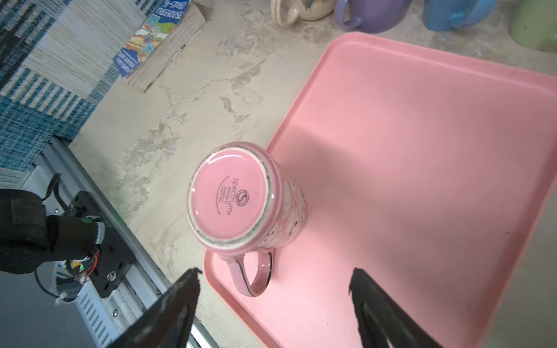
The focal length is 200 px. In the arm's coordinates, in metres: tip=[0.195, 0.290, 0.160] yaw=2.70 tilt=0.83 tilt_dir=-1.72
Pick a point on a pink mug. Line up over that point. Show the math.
Pink mug: at (238, 199)
Where the gripper would land: (311, 257)
Gap right in the image: about -0.040 m
Gap up in the image: about 0.047 m
Image right, in the arm's axes = (cos(yaw), sin(yaw)) = (cos(2.70), sin(2.70)) = (-0.904, 0.427)
Image up, in the arm's axes = (-sin(yaw), cos(yaw)) = (-0.427, -0.904)
Move = gap right * image right + gap up * image up = -0.040 * (-0.904, 0.427) + 0.047 * (-0.427, -0.904) = (0.016, -0.060) m
Target = tip + move = (0.195, 0.290) + (0.016, -0.060) = (0.211, 0.230) m
Length of the move = sqrt(0.016^2 + (-0.060)^2) = 0.062 m
Lined up to begin with (within 0.02 m)? 0.062 >= 0.02, so no
